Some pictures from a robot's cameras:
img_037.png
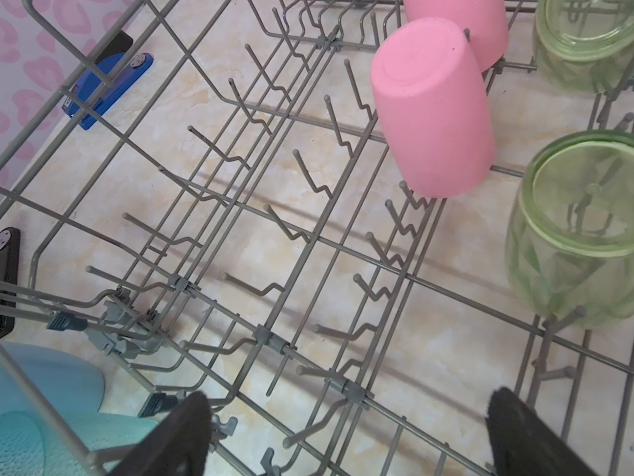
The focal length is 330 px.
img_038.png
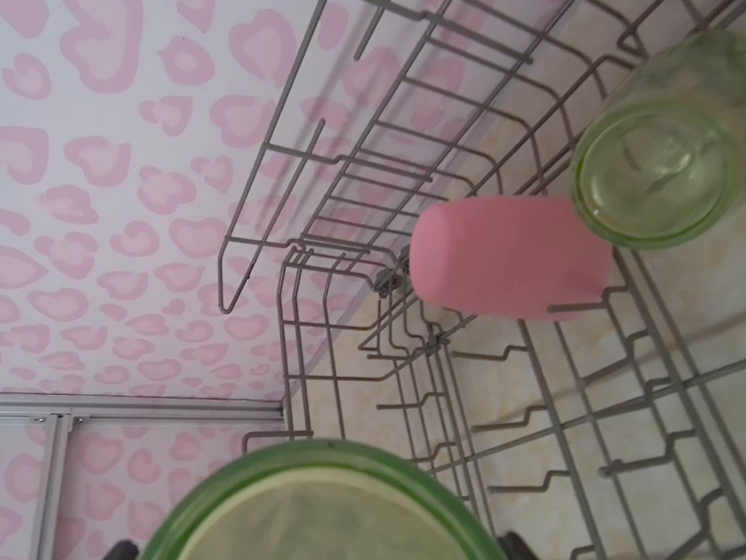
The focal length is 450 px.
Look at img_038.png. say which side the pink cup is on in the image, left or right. right
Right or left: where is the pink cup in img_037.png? right
